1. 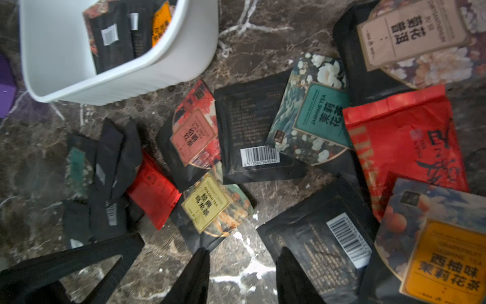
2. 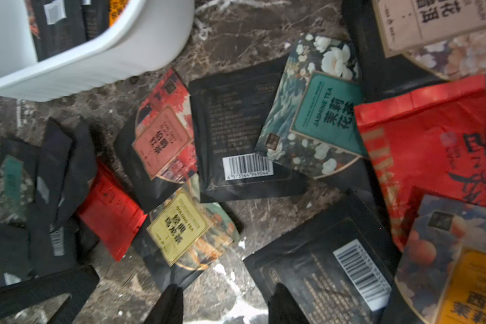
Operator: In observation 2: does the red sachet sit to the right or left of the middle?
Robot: Left
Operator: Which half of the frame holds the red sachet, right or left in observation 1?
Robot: Left
